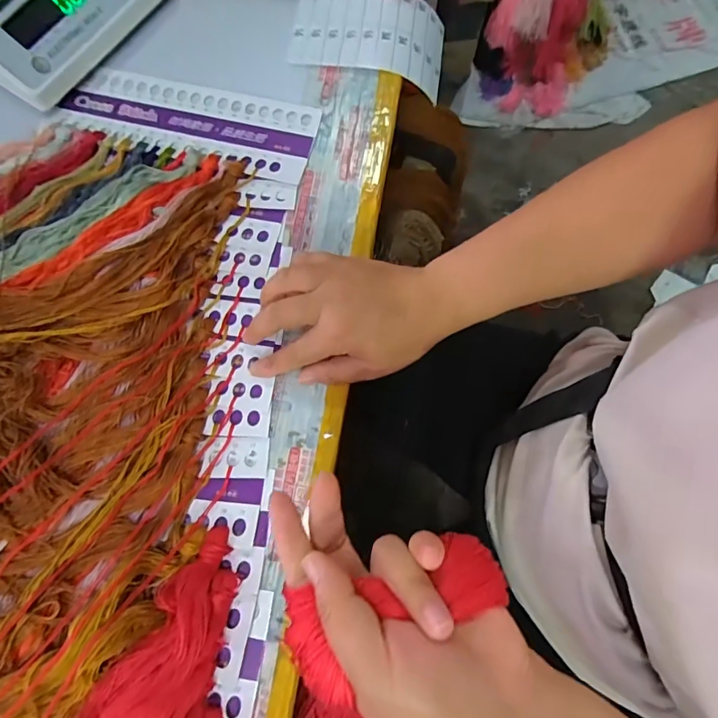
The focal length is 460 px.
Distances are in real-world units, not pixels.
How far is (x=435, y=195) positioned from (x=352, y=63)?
34.4cm

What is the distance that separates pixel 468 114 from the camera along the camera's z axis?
3.655 ft

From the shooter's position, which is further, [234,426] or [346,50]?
[346,50]

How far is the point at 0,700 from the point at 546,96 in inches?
52.85

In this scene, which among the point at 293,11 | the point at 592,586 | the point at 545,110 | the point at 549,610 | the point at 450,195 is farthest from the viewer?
the point at 545,110

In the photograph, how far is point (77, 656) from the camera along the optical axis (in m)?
0.278

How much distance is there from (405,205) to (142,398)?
1.746 ft

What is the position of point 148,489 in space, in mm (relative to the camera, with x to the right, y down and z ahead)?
(-150, 93, 330)

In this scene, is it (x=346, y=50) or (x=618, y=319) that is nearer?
(x=346, y=50)

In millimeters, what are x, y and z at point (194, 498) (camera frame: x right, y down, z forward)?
(-122, 103, 342)

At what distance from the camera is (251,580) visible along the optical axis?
32.6 cm

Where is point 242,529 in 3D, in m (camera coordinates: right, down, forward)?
(-0.084, 0.123, 0.334)

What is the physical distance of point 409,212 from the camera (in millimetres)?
738

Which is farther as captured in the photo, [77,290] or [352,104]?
[352,104]

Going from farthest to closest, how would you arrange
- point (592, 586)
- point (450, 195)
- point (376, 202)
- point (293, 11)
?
1. point (450, 195)
2. point (293, 11)
3. point (376, 202)
4. point (592, 586)

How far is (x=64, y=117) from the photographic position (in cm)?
42.6

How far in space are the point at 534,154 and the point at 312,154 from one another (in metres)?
0.859

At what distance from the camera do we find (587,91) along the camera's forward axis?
1122 millimetres

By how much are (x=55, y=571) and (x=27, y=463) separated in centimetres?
7.4

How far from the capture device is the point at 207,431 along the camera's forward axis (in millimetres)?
352

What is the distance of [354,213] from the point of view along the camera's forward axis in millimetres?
402

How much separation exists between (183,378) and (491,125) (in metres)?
1.048

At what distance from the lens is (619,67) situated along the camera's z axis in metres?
1.147
